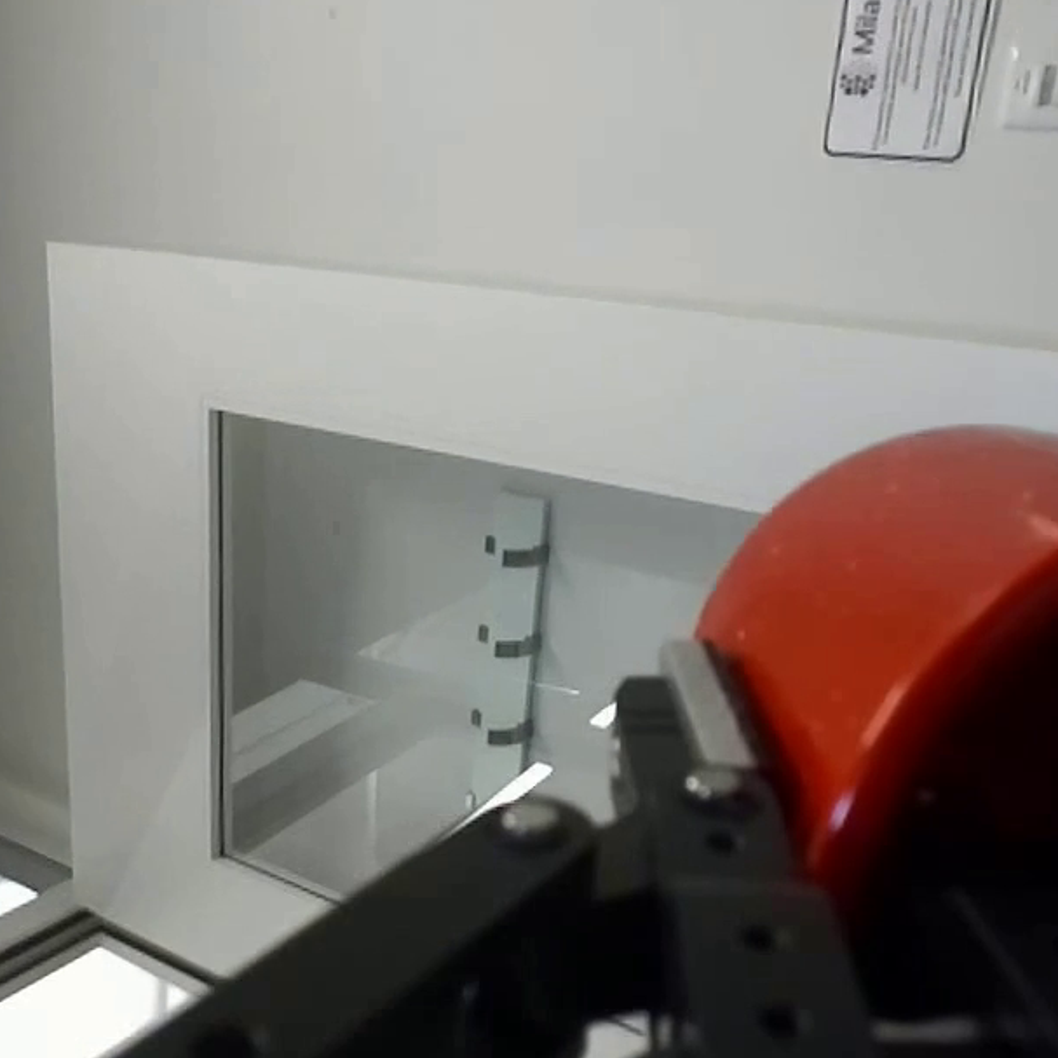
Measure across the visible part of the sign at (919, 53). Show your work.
Real size ≈ 15.3 cm
Endpoints: (838, 41), (988, 64)
Size in the image = √((988 − 838)² + (64 − 41)²) = 152 px
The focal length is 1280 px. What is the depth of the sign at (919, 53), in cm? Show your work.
Distance from the camera = focal length × real size ÷ size in the image = 1280 × 15.3 ÷ 152 = 128.8 cm
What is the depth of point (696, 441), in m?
1.291
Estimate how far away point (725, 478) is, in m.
1.281
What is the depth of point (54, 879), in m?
2.312
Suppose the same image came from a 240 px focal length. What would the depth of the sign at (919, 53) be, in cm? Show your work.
Distance from the camera = focal length × real size ÷ size in the image = 240 × 15.3 ÷ 152 = 24.2 cm
